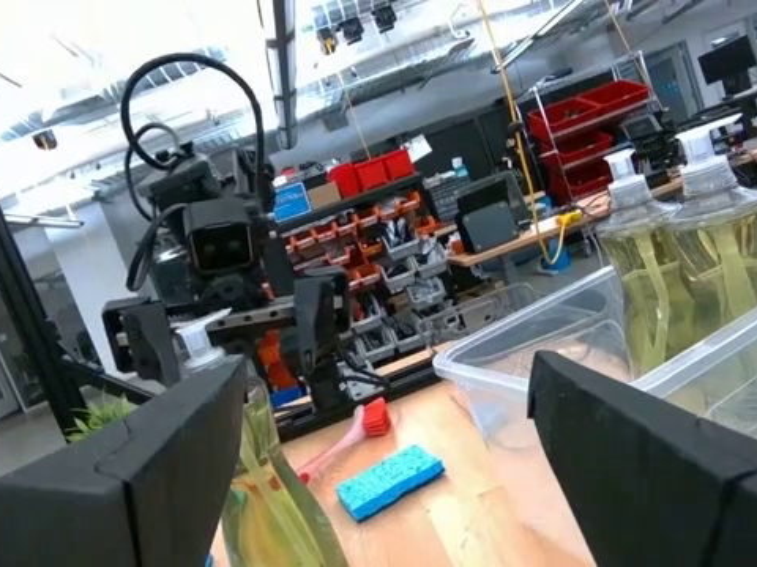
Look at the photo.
I need to line up with the bottle seen at column 634, row 237. How far sideways in centimetres? Round it. Count left as positive. -> -22
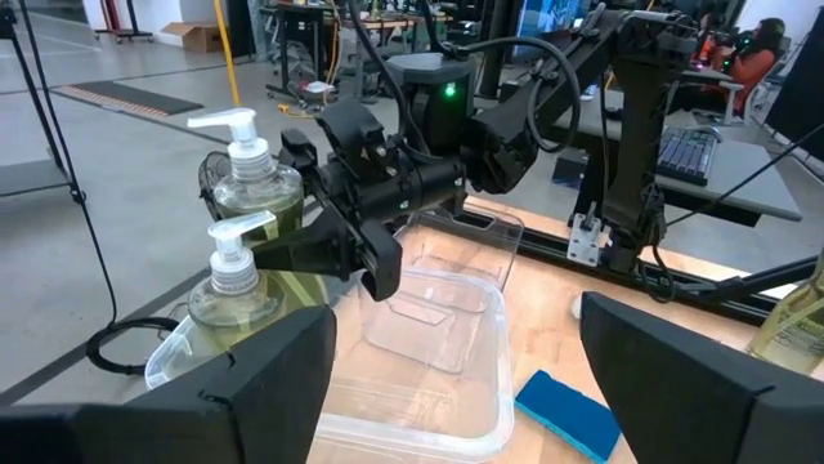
I need to line up with the blue sponge seen at column 568, row 413. How far sideways in centimetres? Round it. Positive means left. -> -15
